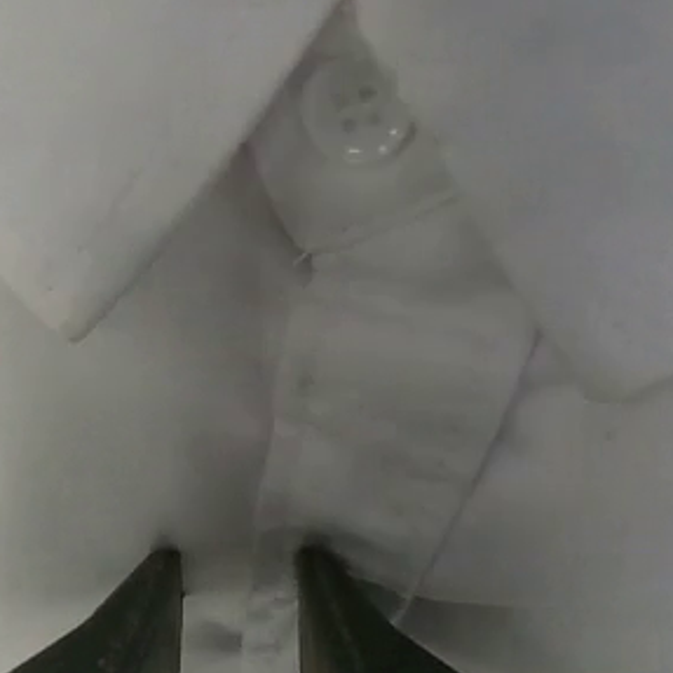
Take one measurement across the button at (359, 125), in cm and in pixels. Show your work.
Physical size ≈ 1.2 cm
Edges: (322, 68), (383, 160)
Size in the image = √((383 − 322)² + (160 − 68)²) = 110 px
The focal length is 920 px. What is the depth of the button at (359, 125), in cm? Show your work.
Distance from the camera = focal length × physical size ÷ size in the image = 920 × 1.2 ÷ 110 = 10.0 cm
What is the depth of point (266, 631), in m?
0.157
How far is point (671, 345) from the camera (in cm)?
10.4
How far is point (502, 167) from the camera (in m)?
0.098
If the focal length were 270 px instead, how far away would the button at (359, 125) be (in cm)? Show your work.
Distance from the camera = focal length × physical size ÷ size in the image = 270 × 1.2 ÷ 110 = 2.9 cm
